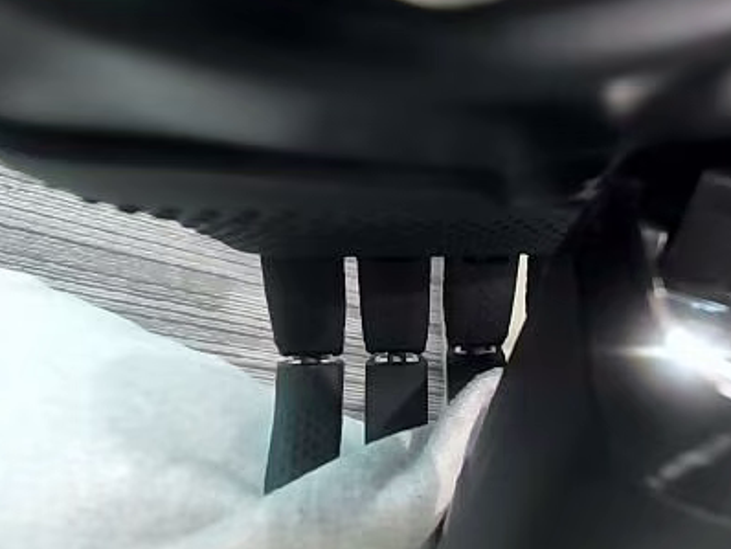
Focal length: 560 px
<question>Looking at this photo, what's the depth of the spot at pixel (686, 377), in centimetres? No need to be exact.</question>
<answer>6</answer>
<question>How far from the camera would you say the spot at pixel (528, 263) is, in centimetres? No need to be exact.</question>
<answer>11</answer>
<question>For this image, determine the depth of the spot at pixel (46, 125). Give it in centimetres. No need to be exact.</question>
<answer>7</answer>
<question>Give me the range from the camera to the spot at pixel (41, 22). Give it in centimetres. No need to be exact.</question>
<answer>6</answer>
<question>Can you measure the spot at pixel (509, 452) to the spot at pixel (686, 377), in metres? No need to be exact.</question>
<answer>0.03</answer>
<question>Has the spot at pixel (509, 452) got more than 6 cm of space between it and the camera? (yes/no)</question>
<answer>Yes.</answer>
